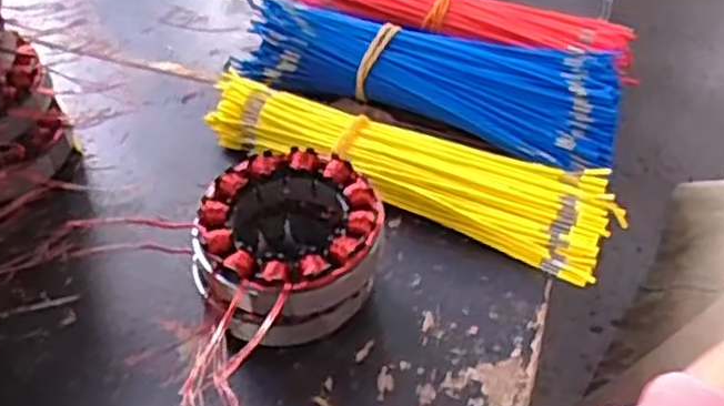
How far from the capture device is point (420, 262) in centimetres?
44.4

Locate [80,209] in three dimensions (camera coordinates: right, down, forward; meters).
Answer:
(-0.159, 0.003, 0.467)

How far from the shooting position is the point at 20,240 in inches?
17.83

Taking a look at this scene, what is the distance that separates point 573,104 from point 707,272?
0.160 meters

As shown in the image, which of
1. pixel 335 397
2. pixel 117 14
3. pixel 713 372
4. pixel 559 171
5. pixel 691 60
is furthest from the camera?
pixel 691 60

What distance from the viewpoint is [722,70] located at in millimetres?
1498

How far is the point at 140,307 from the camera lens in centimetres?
42.6

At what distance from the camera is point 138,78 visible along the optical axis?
55.4cm

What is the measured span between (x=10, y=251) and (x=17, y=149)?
56 millimetres

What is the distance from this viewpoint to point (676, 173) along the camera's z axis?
1.320 metres

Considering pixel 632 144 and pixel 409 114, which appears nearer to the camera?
pixel 409 114

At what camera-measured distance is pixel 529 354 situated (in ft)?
1.312

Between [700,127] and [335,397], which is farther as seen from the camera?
[700,127]

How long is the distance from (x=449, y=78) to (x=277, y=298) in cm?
21.3

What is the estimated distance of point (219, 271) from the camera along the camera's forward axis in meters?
0.366

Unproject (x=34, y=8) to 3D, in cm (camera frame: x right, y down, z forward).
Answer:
(-24.2, -14.4, 61.5)

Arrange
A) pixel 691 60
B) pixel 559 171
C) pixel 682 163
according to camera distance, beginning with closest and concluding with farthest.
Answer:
pixel 559 171
pixel 682 163
pixel 691 60

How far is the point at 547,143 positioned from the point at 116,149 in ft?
0.859

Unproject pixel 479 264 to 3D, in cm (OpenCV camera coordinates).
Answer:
(6.3, 3.3, 44.1)

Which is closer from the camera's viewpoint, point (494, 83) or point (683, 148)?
point (494, 83)

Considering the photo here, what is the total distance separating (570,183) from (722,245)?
0.159 m

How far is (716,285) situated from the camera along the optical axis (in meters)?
0.529

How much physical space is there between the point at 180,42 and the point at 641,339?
0.385m
